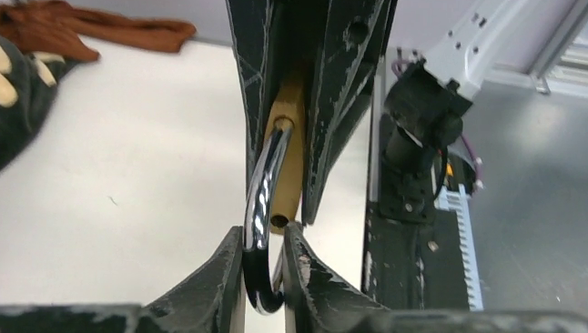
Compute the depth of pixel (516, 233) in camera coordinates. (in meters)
Close to 0.503 meters.
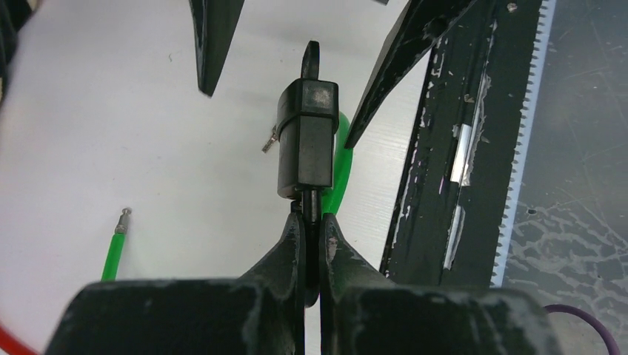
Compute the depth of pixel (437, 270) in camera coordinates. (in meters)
Close to 0.353 meters.
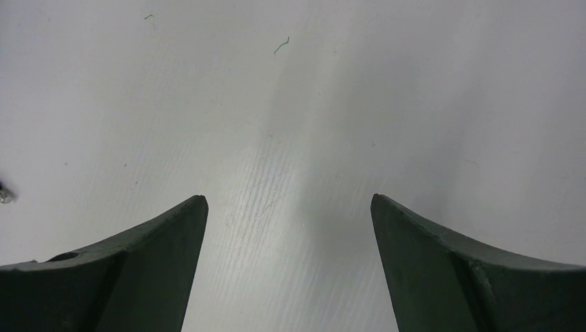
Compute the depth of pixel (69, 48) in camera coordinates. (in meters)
Close to 0.295 meters.
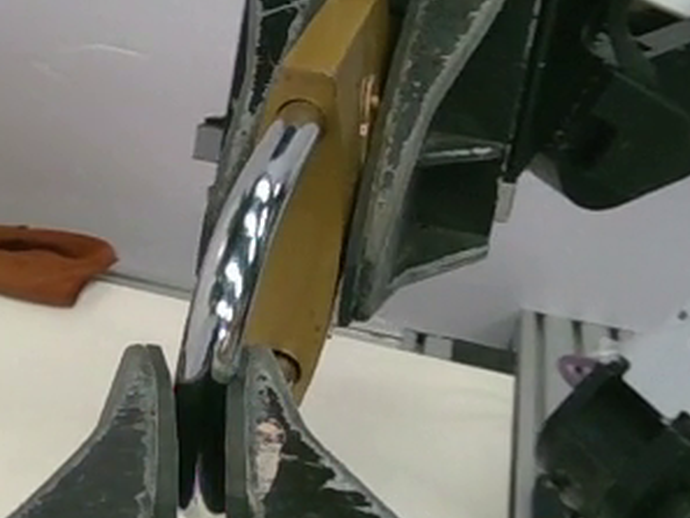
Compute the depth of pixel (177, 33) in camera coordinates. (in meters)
Close to 0.783 meters.
